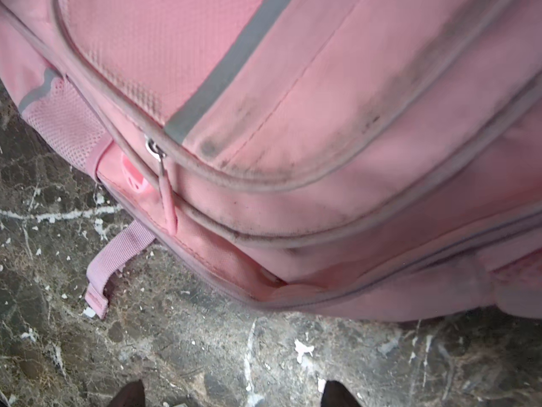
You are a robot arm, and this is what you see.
Of the point at [425, 37] and the pink strap at [108, 273], which has the smaller depth?

The point at [425, 37]

Of the point at [0, 147] and the point at [383, 102], which has the smaller depth?

The point at [383, 102]

Of the point at [333, 62] and the point at [38, 368], which has the smaller depth?

The point at [333, 62]

Please report the distance between the lens and the point at [507, 111]. Roughly is fine.

Approx. 11 cm

